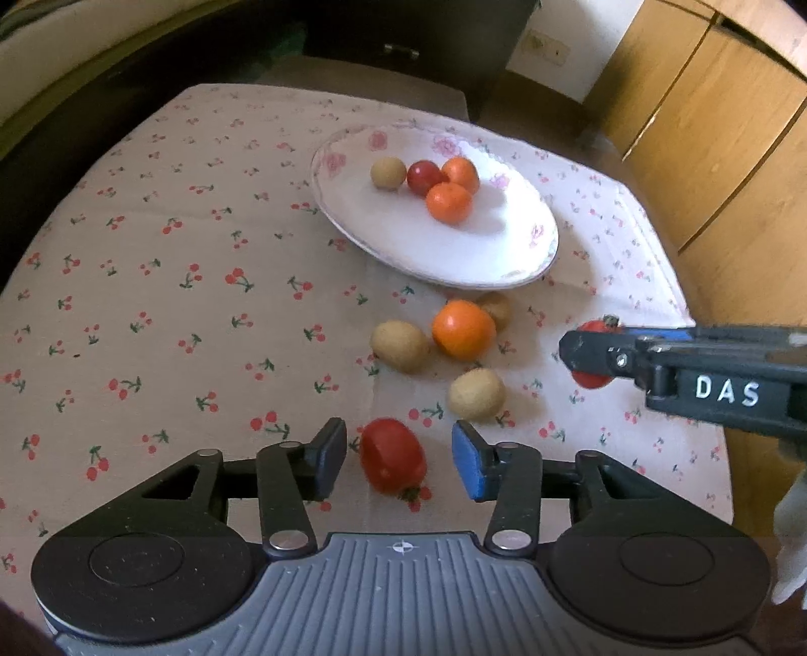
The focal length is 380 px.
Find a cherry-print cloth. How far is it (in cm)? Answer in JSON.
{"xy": [186, 306], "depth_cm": 18.6}
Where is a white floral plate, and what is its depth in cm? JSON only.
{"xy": [505, 244], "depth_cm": 27.2}
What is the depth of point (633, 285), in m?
0.31
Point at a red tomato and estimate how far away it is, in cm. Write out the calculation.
Location: (391, 452)
Opposite edges: (374, 419), (406, 489)
Apparent size = √((406 - 374)² + (489 - 419)²) = 77 px
Real size ≈ 3.3 cm
Depth = focal length · real size / apparent size = 380 · 3.3 / 77 = 16.3 cm
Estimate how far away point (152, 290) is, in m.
0.18
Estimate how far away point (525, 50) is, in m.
1.02
